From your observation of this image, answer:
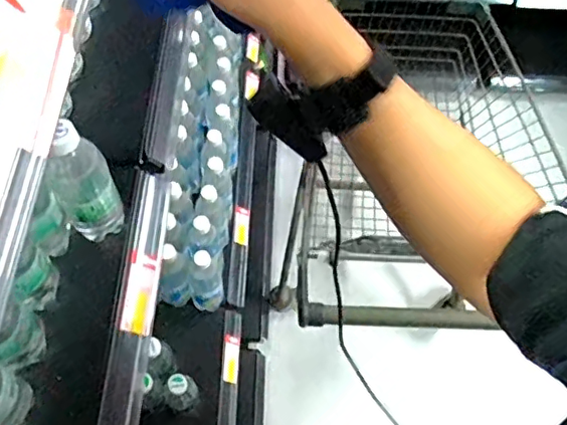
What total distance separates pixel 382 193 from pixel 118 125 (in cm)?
46.8

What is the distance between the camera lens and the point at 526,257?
39.7 cm

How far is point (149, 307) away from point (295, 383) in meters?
0.87

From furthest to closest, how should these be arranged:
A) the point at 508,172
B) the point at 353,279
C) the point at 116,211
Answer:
the point at 353,279 → the point at 116,211 → the point at 508,172

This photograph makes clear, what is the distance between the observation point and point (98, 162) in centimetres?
56.6

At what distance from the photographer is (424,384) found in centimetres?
131.3

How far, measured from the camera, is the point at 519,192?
41.2 cm

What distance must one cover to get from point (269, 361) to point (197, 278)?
48.2 centimetres

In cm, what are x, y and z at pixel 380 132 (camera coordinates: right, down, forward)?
(6.8, -5.7, 39.5)

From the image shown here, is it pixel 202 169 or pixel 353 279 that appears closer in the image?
pixel 202 169

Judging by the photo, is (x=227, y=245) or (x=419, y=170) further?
(x=227, y=245)

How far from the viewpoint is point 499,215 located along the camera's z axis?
403mm

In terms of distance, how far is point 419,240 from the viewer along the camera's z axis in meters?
0.43

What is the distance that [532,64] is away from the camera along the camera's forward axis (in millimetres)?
1924

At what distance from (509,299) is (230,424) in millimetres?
822

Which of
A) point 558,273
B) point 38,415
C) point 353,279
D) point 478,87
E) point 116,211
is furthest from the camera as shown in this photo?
point 353,279

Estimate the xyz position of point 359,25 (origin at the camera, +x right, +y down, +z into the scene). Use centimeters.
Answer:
(18.1, -45.0, 133.3)

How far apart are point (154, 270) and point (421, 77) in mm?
965

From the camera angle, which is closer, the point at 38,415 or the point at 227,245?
the point at 38,415

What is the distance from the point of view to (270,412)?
1.42 metres

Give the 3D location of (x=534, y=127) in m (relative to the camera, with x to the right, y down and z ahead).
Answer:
(0.469, -0.162, 1.067)

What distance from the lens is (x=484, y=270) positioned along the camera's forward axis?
42.1cm

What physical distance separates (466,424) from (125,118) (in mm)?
984
